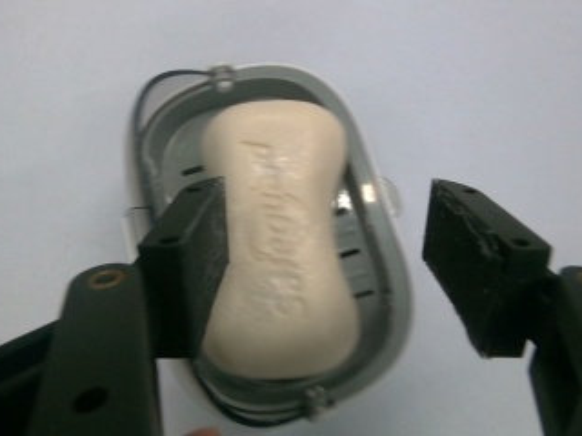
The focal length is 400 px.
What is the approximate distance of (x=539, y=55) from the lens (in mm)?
211

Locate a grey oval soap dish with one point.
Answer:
(395,273)

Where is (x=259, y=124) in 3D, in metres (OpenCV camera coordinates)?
(-0.009, -0.028, 0.116)

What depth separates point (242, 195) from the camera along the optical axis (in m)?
0.113

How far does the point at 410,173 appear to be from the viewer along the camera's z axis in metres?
0.192

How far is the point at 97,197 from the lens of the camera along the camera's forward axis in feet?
0.588

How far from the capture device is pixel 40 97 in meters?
0.186

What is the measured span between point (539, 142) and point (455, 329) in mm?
107

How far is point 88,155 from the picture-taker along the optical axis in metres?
0.183

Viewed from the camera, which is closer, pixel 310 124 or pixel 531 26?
pixel 310 124

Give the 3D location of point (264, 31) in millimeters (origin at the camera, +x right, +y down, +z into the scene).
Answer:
(-13, -96, 202)

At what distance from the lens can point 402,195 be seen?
19.0cm

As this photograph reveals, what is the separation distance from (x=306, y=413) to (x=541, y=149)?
17.4 centimetres

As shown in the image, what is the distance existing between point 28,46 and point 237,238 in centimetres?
16.4

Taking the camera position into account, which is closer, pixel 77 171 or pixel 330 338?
pixel 330 338

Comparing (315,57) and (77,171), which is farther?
(315,57)

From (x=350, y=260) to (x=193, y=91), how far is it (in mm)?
84

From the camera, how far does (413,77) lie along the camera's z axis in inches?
7.99
